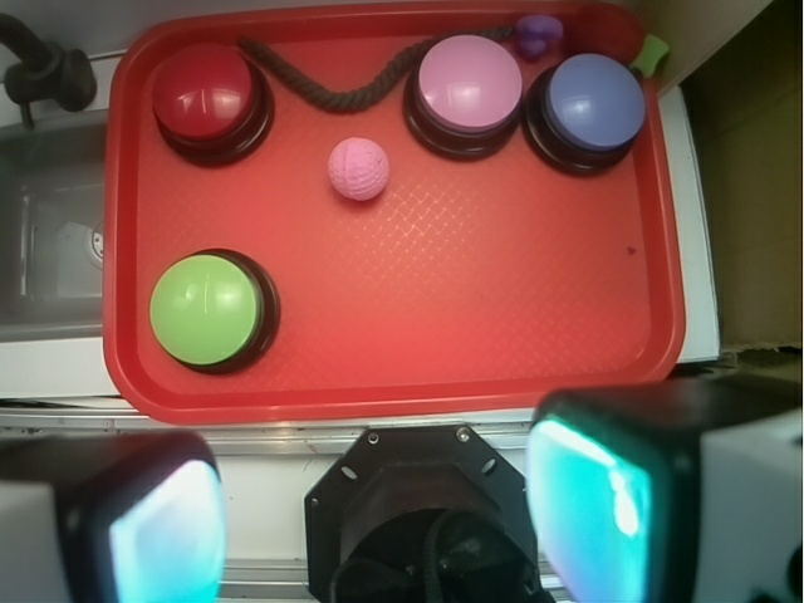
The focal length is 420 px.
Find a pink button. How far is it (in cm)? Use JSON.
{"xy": [467, 84], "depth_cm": 26.8}
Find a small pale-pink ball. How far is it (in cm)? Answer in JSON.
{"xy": [358, 167], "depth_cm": 27.2}
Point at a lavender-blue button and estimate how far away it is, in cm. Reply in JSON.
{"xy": [593, 104], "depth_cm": 26.8}
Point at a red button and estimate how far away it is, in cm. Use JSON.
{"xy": [205, 94], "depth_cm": 26.9}
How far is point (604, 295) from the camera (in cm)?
29.5
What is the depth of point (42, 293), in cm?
29.4
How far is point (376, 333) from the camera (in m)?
0.291
